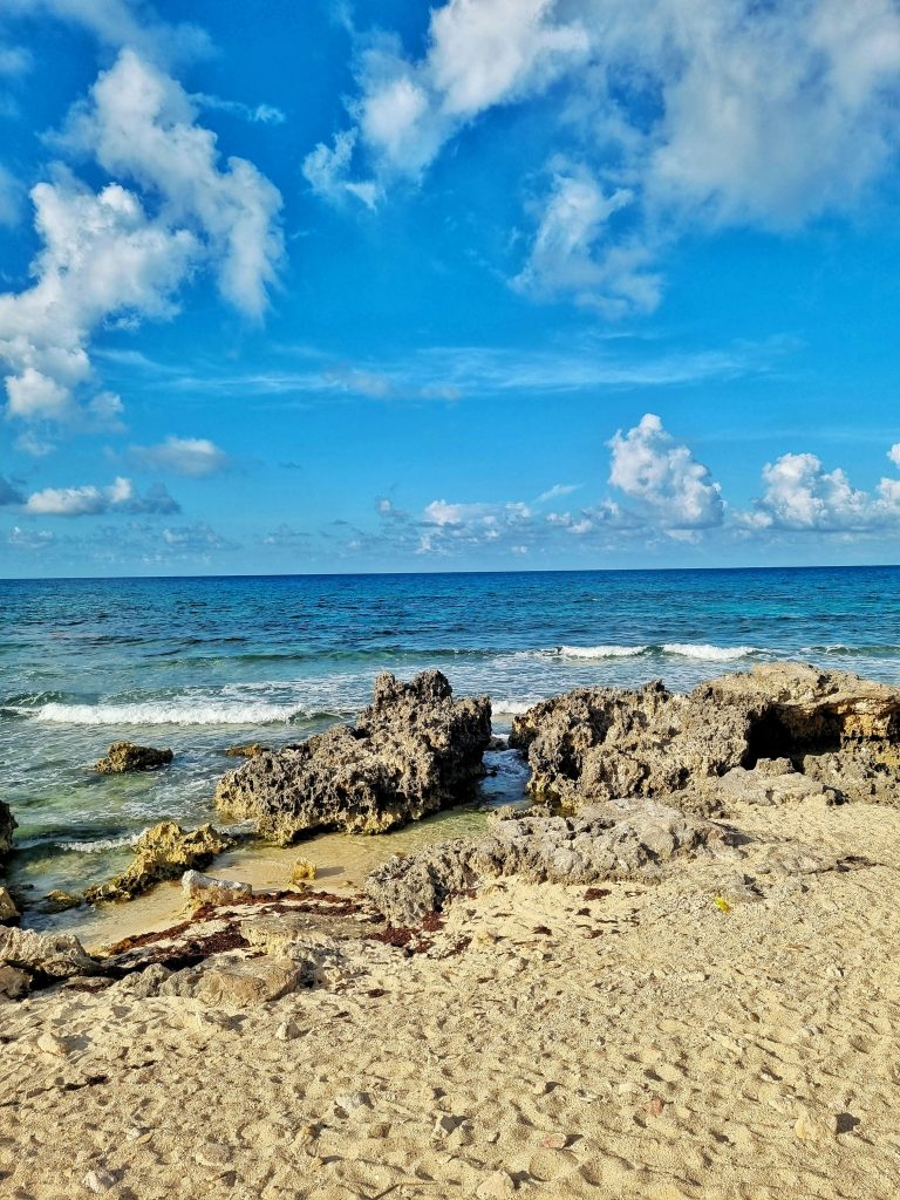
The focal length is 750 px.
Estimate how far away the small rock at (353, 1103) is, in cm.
510.5
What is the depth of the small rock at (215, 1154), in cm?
468.0
